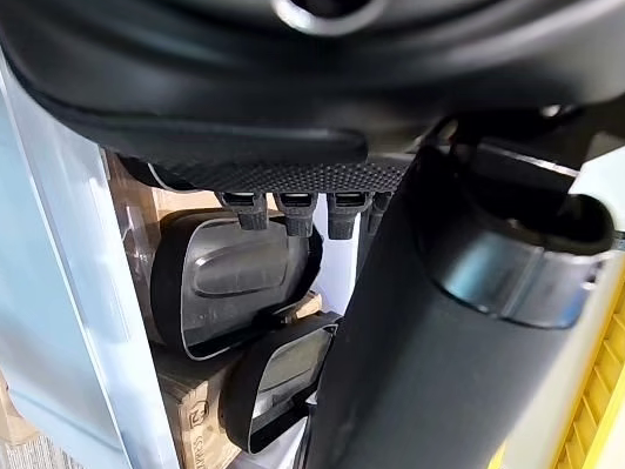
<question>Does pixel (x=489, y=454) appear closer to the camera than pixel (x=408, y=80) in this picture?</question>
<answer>No</answer>
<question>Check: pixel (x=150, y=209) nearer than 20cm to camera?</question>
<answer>No</answer>
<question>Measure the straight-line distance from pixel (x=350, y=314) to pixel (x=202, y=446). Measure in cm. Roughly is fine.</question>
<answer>37</answer>
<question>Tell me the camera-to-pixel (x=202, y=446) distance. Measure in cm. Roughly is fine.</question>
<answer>36</answer>
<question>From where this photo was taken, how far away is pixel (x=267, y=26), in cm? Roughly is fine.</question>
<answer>5</answer>
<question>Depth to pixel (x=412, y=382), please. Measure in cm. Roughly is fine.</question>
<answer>6</answer>
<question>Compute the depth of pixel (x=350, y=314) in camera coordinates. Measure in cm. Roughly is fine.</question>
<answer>7</answer>
